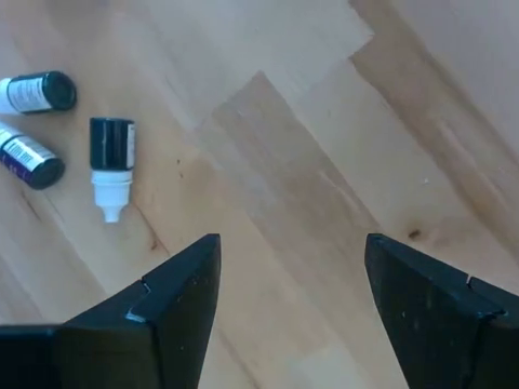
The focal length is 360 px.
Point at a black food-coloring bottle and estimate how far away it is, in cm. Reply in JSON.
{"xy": [25, 157], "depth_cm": 16.4}
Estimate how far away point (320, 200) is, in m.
0.151
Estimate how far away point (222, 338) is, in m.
0.169
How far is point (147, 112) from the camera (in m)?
0.164
